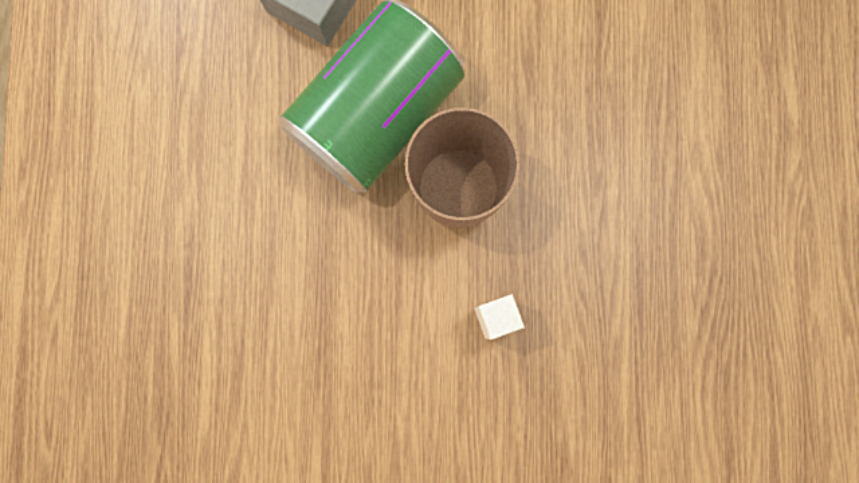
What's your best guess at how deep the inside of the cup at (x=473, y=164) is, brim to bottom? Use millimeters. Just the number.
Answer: 82
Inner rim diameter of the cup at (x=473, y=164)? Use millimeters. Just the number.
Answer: 64
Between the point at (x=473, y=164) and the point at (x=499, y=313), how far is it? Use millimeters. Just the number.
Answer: 118
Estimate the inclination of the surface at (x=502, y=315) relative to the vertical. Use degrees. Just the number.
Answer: 90
